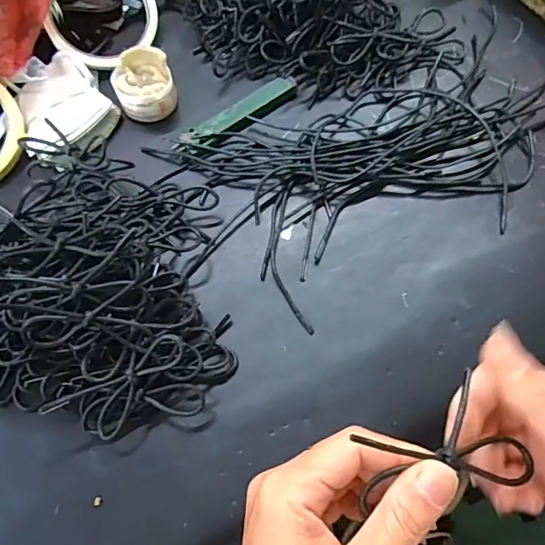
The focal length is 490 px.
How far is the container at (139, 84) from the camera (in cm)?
37.8
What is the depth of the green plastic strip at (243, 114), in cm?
37.9
